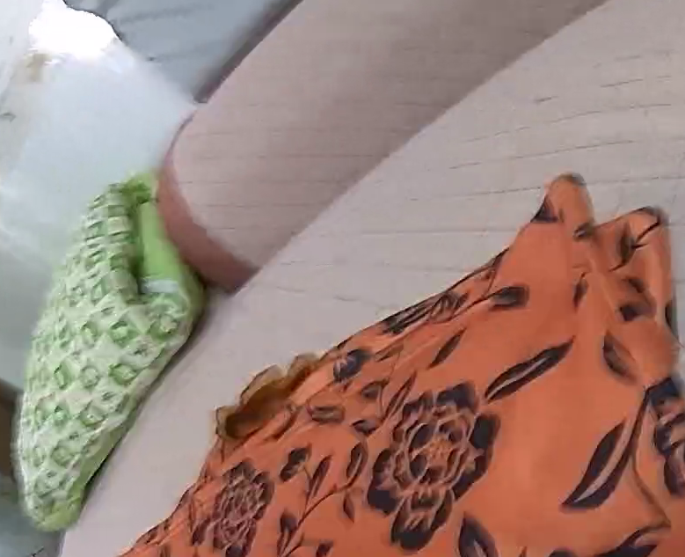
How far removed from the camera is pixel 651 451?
0.468ft

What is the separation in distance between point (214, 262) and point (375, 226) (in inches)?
14.83

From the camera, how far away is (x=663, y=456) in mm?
139

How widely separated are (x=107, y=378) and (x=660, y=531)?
2.442 feet

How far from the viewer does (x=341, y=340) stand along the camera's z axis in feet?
1.225

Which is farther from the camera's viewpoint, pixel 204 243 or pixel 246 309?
pixel 204 243

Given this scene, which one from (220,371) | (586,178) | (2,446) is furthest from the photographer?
(2,446)

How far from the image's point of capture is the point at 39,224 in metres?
1.131

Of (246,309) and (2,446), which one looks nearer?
(246,309)

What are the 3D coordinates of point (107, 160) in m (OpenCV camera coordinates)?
(-0.484, -0.267, 1.038)

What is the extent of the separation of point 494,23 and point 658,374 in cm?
52.5

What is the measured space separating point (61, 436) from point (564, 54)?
82.5cm

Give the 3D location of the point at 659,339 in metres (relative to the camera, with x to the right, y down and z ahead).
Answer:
(0.113, 0.017, 0.172)

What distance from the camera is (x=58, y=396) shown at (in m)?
0.739

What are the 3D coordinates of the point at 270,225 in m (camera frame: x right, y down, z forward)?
(-0.099, -0.075, 0.740)

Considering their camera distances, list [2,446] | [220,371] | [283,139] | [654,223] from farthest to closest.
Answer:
[2,446]
[283,139]
[220,371]
[654,223]

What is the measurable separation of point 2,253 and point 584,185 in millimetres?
1321

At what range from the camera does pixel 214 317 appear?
74.1 centimetres

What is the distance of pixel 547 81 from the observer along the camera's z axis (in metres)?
0.451

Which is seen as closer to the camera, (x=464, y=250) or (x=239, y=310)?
(x=464, y=250)

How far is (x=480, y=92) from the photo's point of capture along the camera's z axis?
1.831 feet

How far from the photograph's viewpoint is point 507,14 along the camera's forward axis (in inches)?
21.82

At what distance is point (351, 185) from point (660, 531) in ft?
1.958
